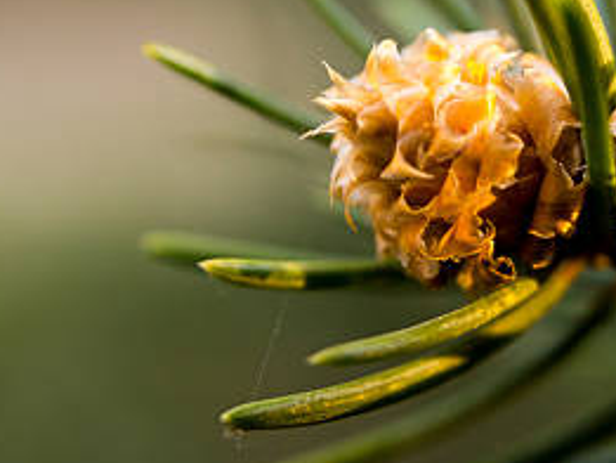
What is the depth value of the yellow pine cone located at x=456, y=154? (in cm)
About 6.8 cm.
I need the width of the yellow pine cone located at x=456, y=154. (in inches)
Maybe 0.4 in.
